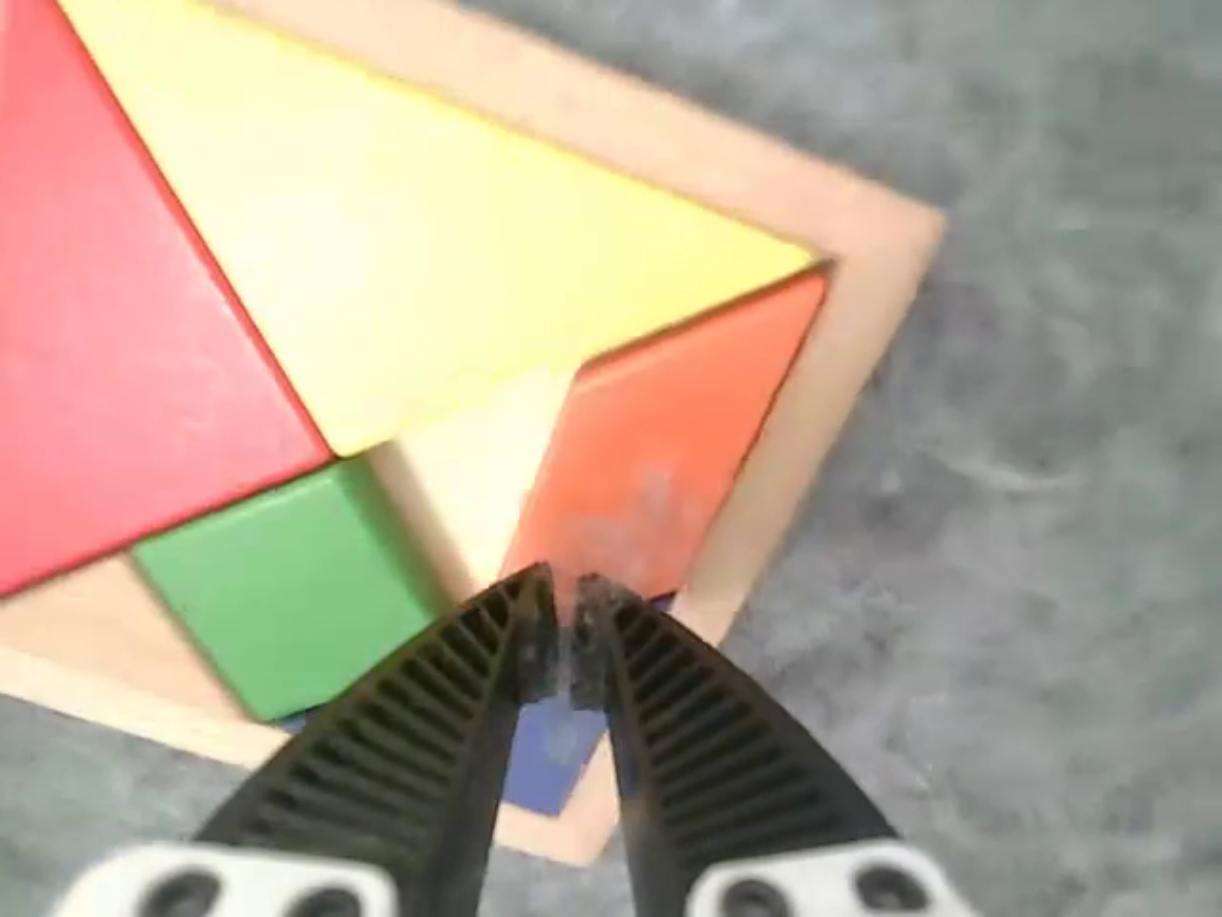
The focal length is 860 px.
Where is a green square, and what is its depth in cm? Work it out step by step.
Position in the image: (298, 583)
Endpoints: (197, 644), (397, 521)
Size in the image = √((397 − 197)² + (644 − 521)²) = 235 px
Actual size ≈ 3.8 cm
Depth = focal length × actual size / size in the image = 860 × 3.8 / 235 = 13.9 cm
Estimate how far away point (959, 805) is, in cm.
15.5
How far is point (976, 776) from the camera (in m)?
0.153
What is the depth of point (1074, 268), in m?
0.117
